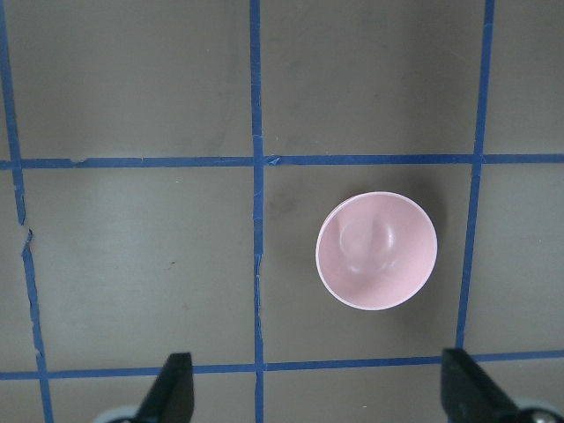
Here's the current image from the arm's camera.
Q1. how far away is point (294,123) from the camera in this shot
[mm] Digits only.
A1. 418

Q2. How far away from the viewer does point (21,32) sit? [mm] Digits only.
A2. 385

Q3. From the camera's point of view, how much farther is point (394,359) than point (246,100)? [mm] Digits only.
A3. 71

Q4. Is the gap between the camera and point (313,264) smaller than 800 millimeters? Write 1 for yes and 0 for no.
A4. 1

